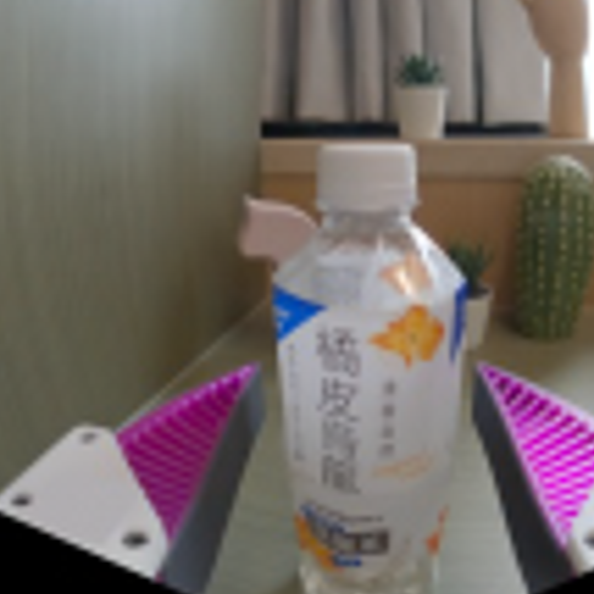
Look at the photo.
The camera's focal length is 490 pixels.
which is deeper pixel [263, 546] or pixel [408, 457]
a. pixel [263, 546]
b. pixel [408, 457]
a.

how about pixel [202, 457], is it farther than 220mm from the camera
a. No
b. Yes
a.

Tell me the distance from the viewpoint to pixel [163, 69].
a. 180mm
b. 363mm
b.

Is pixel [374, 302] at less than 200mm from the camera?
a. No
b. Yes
b.

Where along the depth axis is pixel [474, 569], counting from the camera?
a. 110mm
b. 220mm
b.

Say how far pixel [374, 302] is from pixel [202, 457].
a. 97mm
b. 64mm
b.

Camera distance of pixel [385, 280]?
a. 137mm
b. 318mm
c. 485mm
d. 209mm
a.

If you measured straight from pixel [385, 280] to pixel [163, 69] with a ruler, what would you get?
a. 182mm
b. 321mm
b.

